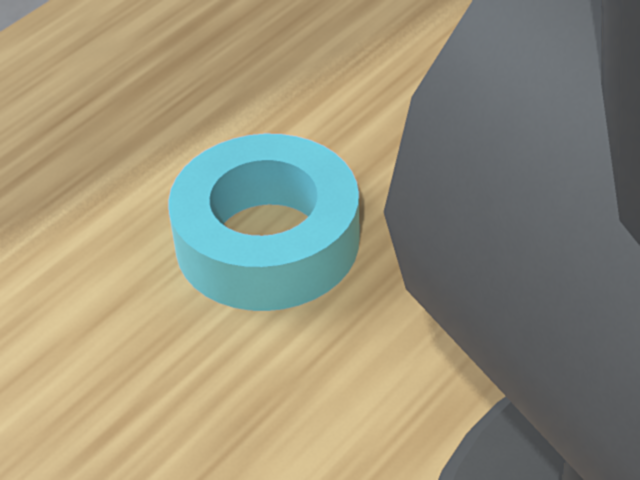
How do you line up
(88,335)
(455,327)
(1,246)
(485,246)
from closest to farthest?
1. (485,246)
2. (455,327)
3. (88,335)
4. (1,246)

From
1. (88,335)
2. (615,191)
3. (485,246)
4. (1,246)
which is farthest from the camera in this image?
(1,246)

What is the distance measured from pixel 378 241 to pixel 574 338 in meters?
0.207

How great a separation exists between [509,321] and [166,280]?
0.658 feet

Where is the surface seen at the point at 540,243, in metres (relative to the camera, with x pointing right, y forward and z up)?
(0.032, 0.189, -0.001)

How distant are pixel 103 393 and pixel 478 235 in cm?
18.3

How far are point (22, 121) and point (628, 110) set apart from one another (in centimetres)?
31.2

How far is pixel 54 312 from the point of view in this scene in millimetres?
378

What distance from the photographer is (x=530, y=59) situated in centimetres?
19.2

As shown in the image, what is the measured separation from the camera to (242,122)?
0.434 meters

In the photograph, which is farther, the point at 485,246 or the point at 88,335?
the point at 88,335

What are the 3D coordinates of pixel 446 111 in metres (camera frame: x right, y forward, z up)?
(0.020, 0.201, 0.020)

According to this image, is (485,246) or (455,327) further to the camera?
(455,327)

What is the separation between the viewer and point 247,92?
0.444 metres

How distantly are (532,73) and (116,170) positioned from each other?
0.248 m

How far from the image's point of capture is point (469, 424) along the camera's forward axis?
0.345m

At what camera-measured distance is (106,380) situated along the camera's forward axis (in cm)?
36.0

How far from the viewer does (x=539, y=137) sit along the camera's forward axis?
18.9 cm

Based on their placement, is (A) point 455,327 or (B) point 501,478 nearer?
(A) point 455,327

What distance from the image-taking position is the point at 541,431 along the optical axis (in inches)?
8.45

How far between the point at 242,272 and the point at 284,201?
0.046 m

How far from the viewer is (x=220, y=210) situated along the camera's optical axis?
395 mm

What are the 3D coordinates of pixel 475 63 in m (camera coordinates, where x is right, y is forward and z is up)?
(0.024, 0.198, 0.027)
